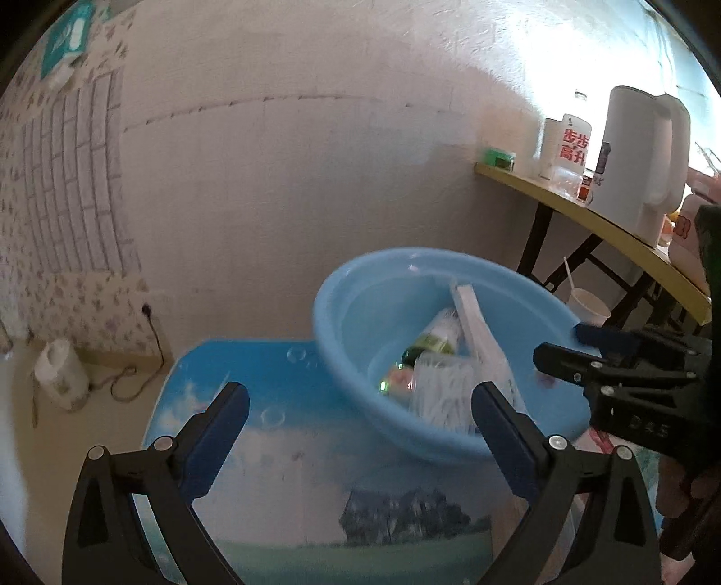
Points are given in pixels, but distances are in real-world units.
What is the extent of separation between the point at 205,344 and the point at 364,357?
184mm

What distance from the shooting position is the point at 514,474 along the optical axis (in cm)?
6.4

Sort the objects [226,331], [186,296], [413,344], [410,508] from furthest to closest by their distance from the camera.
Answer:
1. [226,331]
2. [186,296]
3. [413,344]
4. [410,508]

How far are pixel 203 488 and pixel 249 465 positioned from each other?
141mm

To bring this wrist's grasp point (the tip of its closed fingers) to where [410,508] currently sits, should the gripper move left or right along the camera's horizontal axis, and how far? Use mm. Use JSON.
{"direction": "right", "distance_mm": 37}

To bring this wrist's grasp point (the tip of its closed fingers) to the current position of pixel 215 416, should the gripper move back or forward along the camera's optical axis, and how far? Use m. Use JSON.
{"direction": "back", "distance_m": 0.053}

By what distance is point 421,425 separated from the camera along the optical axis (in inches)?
4.79

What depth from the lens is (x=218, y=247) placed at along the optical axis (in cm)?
61.0

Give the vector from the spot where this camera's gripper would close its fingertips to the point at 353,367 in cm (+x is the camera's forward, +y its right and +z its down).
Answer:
(2.3, -0.3, 0.0)

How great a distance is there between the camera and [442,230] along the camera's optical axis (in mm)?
655

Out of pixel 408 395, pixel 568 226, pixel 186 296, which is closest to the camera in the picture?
pixel 408 395

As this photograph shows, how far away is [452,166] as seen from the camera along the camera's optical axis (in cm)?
56.0

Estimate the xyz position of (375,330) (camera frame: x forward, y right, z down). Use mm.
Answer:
(276, 15, 26)

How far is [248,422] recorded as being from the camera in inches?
8.27

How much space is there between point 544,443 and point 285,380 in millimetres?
234

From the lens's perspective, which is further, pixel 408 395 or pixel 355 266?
pixel 355 266

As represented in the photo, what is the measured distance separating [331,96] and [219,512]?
0.655m

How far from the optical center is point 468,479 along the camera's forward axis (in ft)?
0.588

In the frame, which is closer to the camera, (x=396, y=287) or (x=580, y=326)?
(x=580, y=326)

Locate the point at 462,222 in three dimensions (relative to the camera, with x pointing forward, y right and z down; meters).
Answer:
(0.646, 0.258, -0.210)

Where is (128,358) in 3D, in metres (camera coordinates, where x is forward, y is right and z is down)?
(0.774, -0.889, 0.204)

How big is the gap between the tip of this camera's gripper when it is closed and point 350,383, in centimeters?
1.4

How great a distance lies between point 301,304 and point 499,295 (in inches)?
21.54

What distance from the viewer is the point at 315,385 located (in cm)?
25.5

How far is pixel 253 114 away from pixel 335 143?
19.1cm

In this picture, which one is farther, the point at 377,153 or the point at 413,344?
the point at 377,153

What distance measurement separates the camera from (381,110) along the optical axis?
477mm
